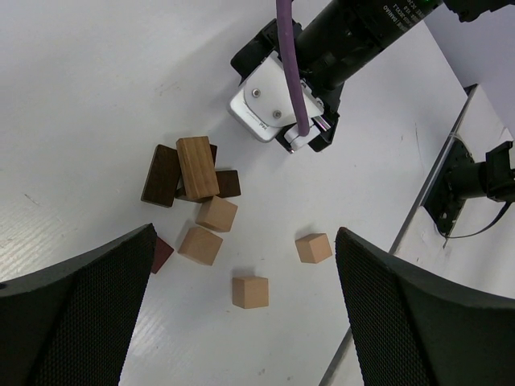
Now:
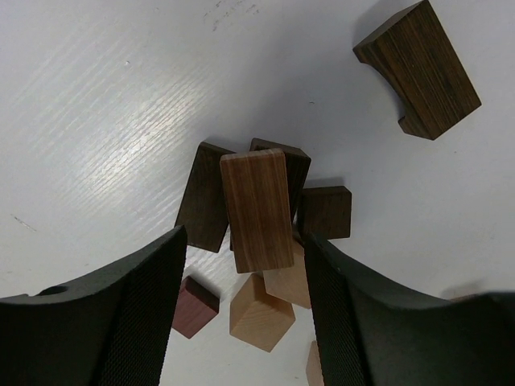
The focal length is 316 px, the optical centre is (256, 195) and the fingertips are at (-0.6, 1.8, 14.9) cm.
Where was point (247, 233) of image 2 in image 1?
[194, 174]
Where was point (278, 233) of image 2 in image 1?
[209, 174]
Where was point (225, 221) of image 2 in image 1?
[175, 184]
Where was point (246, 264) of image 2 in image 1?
[195, 191]
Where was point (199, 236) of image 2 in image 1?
[160, 195]
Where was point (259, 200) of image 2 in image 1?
[199, 157]
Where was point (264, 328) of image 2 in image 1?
[206, 247]
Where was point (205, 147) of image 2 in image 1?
[162, 145]
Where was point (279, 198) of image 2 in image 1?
[208, 156]
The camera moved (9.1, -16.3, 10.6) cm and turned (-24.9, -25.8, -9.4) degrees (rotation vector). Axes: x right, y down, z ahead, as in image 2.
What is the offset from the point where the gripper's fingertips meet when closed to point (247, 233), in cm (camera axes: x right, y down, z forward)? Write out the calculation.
In image 1: (194, 174)
Lens distortion: small
With the camera's turn undone = (194, 174) rotated by (24.9, 25.8, 9.4) degrees = (360, 19)
Shift in y = 19 - 233 = -214 px
Pixels from centre = 19 - 195 = -176 px
Depth = (focal length * move down - pixels from centre * move ahead) / shift = (316 * (-16.3) - (-176) * 10.6) / (-214) = (-5150.8 - (-1865.6)) / (-214) = -3285.2 / (-214) = 15.4 cm
Right of the camera = (x - centre x) * depth / focal length = (247 - 256) * 15.4 / 316 = -0.4 cm
Down from the camera = (y - centre y) * depth / focal length = (233 - 195) * 15.4 / 316 = 1.9 cm
Offset = (right, down, depth) - fingertips = (-0.4, 1.9, 15.4) - (-0.6, 1.8, 14.9) = (0.2, 0.1, 0.5) cm
Would closing now pinch that exact spot? yes
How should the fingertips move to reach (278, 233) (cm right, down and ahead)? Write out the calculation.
In image 1: (209, 174)
Lens distortion: small
With the camera's turn undone = (209, 174) rotated by (24.9, 25.8, 9.4) degrees = (379, 20)
Shift in y = 20 - 233 = -213 px
Pixels from centre = 20 - 195 = -175 px
Depth = (focal length * move down - pixels from centre * move ahead) / shift = (316 * (-16.3) - (-175) * 10.6) / (-213) = (-5150.8 - (-1855)) / (-213) = -3295.8 / (-213) = 15.5 cm
Right of the camera = (x - centre x) * depth / focal length = (278 - 256) * 15.5 / 316 = 1.1 cm
Down from the camera = (y - centre y) * depth / focal length = (233 - 195) * 15.5 / 316 = 1.9 cm
Offset = (right, down, depth) - fingertips = (1.1, 1.9, 15.5) - (-0.6, 1.8, 14.9) = (1.7, 0.1, 0.6) cm
Would closing now pinch that exact spot? yes
